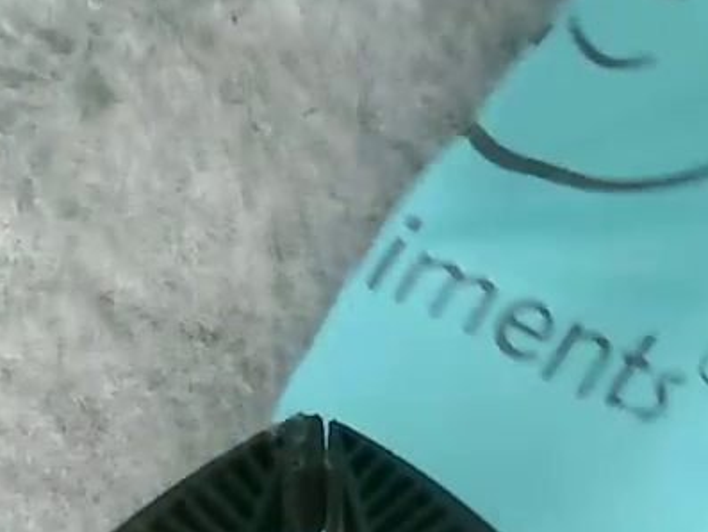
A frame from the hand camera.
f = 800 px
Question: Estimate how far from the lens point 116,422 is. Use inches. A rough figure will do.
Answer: 8 inches

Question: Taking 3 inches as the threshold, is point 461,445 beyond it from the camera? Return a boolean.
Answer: true

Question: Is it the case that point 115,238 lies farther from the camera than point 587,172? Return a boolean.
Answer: true

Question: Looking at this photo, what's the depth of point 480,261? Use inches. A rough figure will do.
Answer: 6 inches

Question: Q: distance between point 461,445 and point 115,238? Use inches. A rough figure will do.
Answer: 4 inches

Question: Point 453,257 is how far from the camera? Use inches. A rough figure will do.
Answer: 6 inches

